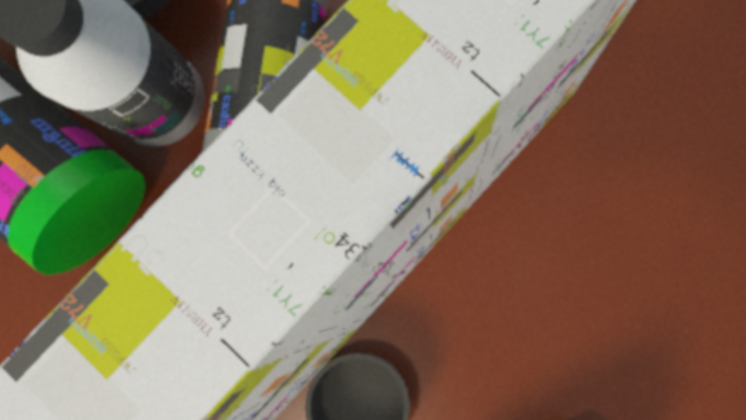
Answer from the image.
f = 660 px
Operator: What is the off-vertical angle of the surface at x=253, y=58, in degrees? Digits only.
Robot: 90
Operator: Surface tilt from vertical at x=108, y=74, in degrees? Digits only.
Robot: 30
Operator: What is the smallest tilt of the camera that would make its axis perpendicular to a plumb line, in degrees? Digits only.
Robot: 81
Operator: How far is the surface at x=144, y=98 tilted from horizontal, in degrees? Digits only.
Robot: 90
